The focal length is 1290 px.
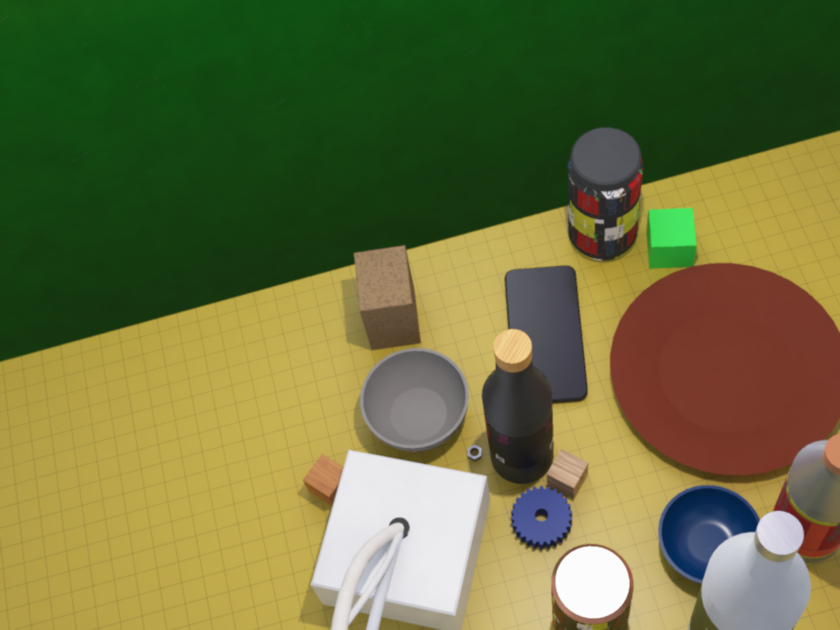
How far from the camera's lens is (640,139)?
1.757m

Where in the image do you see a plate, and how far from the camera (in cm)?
(728, 368), 123.5 cm

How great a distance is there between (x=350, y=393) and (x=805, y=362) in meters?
0.438

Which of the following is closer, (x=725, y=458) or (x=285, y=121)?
(x=725, y=458)

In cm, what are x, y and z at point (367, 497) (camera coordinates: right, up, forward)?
(-4.7, -16.2, 114.6)

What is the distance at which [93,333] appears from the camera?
1829mm

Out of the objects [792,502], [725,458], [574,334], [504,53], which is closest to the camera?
[792,502]

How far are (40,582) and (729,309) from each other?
0.710 meters

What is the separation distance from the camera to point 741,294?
126.3cm

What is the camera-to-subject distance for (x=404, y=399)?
1254 millimetres

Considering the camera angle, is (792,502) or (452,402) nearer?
(792,502)

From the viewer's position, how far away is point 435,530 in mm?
1125

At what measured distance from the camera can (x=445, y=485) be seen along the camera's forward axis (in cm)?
114.3

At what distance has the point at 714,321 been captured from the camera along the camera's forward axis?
126.0 centimetres

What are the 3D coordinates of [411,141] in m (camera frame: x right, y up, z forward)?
(-0.011, 0.219, 1.629)

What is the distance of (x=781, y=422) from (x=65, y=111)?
82.7 centimetres

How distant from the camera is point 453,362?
4.013 ft

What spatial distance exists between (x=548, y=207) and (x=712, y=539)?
778 millimetres

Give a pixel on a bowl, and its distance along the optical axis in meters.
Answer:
(702,527), 1.165 meters
